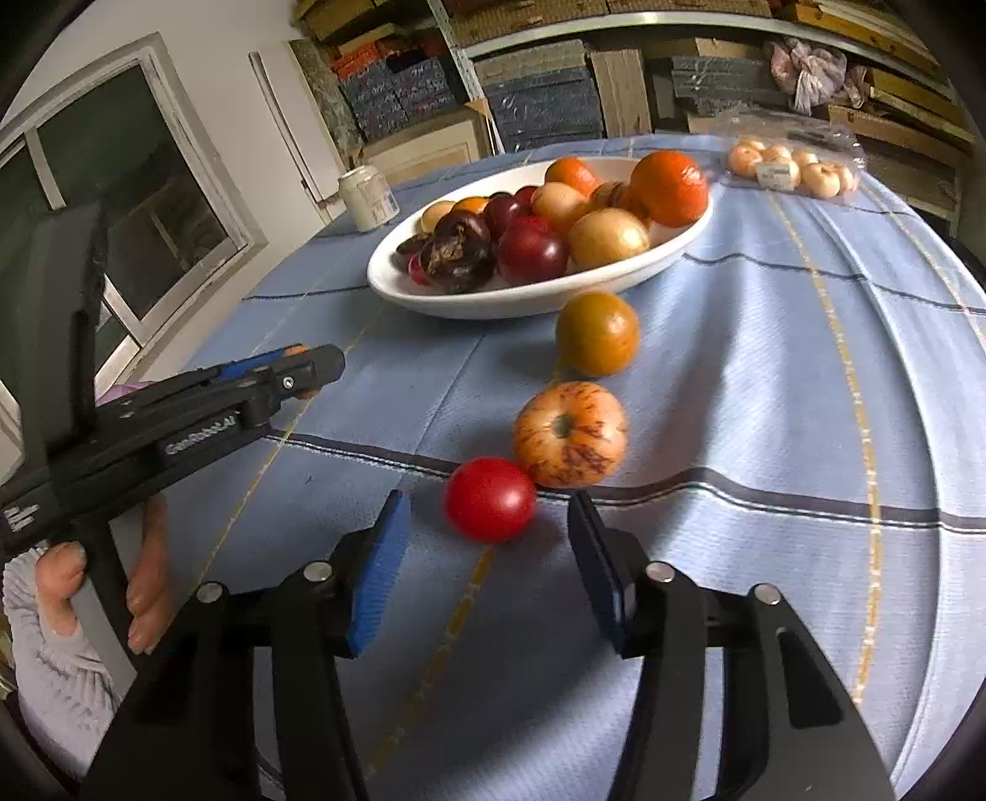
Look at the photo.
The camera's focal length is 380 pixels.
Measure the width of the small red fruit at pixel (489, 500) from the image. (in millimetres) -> 31mm wide.
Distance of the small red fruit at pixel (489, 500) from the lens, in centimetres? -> Its depth is about 11.7cm.
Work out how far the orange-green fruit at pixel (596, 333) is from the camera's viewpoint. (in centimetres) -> That's 14.7cm.
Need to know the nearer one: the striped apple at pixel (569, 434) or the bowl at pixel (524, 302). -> the striped apple
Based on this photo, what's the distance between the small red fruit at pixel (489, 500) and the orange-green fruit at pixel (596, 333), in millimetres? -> I get 79mm.
